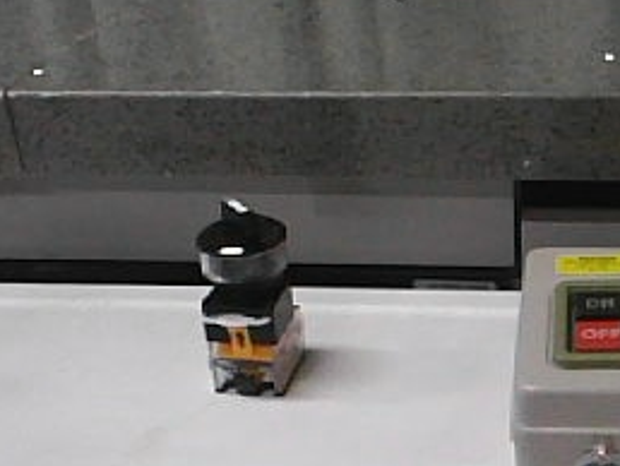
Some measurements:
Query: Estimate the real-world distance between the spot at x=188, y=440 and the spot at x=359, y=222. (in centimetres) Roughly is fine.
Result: 14 centimetres
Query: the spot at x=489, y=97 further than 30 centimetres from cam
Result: Yes.
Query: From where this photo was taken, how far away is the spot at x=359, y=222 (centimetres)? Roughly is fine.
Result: Somewhere near 54 centimetres.
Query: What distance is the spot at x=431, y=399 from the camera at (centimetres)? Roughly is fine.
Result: That's 46 centimetres.
